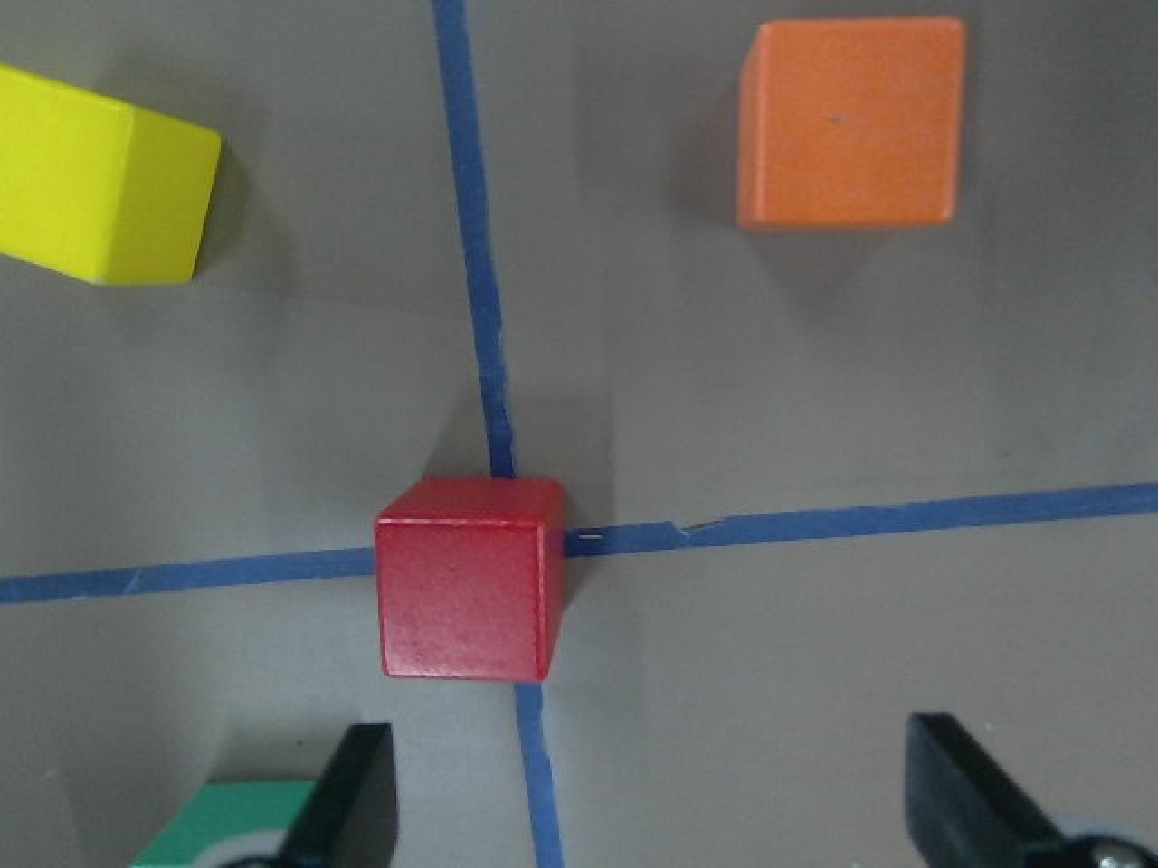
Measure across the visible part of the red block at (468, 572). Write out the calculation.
Physical size ≈ 6.1 cm
Opposite edges: (468, 480), (468, 677)
Size in the image = 677 − 480 = 197 px
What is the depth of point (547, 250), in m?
0.26
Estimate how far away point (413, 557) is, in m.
0.23
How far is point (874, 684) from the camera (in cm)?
28.0
